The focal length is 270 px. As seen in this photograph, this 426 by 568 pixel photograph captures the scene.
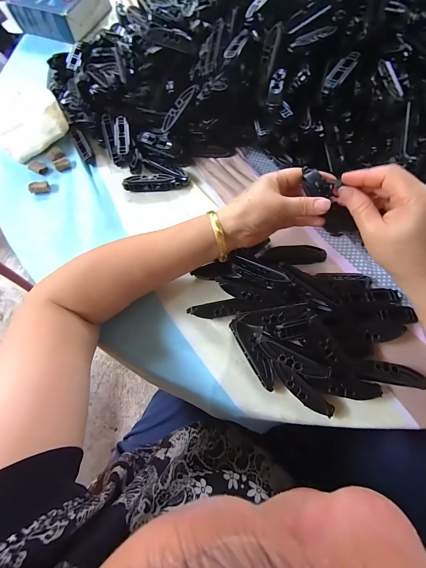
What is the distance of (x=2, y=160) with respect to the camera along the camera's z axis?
418 millimetres

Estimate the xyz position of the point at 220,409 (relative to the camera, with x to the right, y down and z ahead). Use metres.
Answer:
(0.009, 0.134, 0.297)

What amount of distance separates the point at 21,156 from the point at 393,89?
1.724 ft

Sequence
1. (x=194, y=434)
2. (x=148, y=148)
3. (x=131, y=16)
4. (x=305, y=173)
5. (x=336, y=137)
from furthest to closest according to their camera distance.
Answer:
1. (x=131, y=16)
2. (x=148, y=148)
3. (x=336, y=137)
4. (x=194, y=434)
5. (x=305, y=173)

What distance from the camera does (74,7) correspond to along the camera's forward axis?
489 mm

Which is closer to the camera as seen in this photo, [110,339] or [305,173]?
[305,173]

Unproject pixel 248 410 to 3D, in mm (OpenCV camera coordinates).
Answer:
(37, 133, 293)

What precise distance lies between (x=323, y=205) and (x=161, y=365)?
9.76 inches

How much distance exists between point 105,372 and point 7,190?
2.932 feet

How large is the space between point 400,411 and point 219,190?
33.7 cm

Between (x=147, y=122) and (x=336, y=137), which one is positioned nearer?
(x=336, y=137)

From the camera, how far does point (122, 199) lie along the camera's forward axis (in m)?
0.385

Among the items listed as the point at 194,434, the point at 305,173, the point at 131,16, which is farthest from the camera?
the point at 131,16

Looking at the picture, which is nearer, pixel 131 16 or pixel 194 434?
pixel 194 434

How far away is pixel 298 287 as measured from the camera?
0.289 meters

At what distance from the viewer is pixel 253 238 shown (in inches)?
11.36

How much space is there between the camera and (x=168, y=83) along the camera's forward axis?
0.355 meters

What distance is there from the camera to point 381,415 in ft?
0.908

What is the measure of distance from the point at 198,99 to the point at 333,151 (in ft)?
0.640

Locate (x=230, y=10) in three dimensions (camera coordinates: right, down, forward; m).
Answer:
(0.023, -0.370, 0.343)

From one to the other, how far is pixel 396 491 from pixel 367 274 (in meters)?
0.269

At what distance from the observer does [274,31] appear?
32.4 cm

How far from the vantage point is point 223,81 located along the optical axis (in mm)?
338
